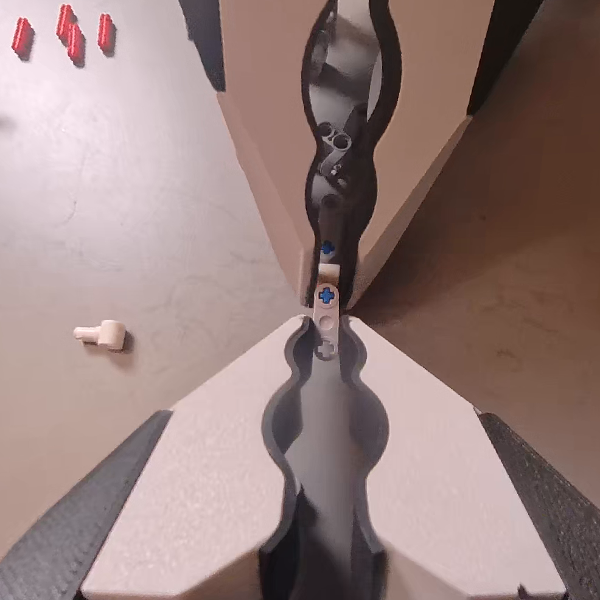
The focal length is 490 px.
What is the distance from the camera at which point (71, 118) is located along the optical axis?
207 mm

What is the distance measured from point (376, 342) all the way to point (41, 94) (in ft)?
0.578

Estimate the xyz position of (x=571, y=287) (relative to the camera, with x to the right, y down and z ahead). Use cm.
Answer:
(9.6, -0.3, 16.9)

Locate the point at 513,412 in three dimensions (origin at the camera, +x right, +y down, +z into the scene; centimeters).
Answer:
(7.1, 3.8, 15.3)

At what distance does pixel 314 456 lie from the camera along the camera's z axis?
0.151 meters

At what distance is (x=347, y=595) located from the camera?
0.134m

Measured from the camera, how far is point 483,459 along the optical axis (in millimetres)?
80

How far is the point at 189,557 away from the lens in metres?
0.065

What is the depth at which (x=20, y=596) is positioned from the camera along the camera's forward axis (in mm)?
61

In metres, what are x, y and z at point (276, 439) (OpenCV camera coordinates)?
(-0.004, 0.029, 0.098)

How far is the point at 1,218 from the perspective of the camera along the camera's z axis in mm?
191

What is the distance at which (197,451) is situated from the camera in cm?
8.5

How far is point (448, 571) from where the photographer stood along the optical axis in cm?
6.1
